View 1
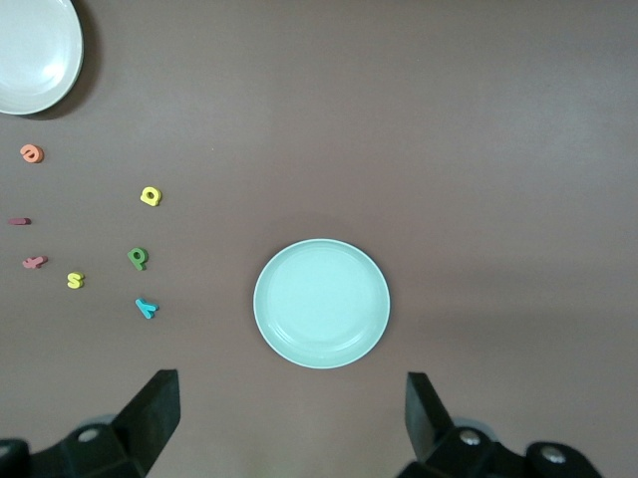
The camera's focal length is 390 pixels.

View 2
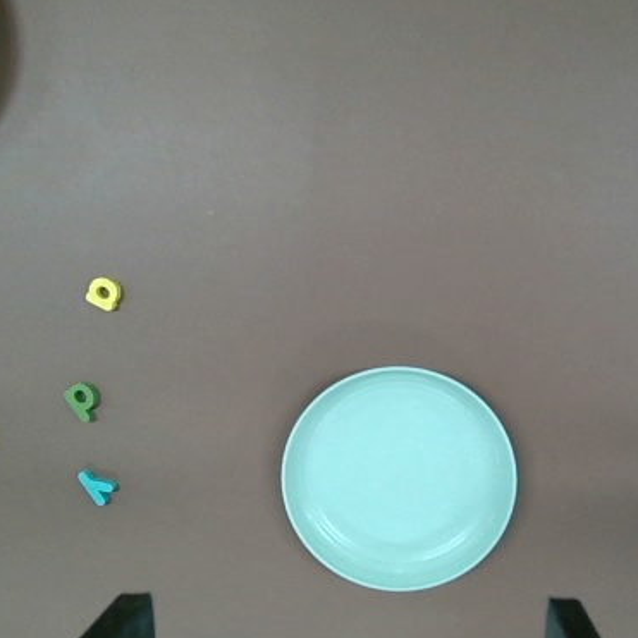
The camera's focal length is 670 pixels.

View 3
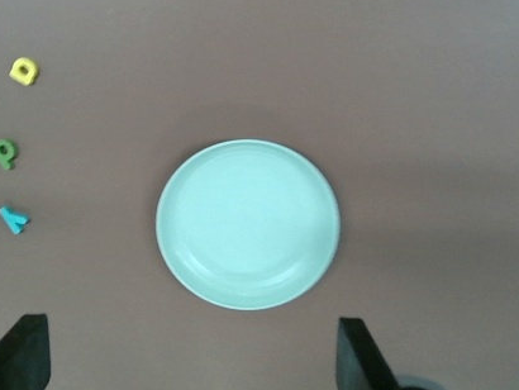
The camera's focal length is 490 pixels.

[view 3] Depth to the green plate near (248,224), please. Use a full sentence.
The depth of the green plate near (248,224) is 0.558 meters.

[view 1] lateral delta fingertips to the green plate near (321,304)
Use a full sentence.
Lining my fingers up with the green plate near (321,304) takes a sideways move of 0.015 meters right.

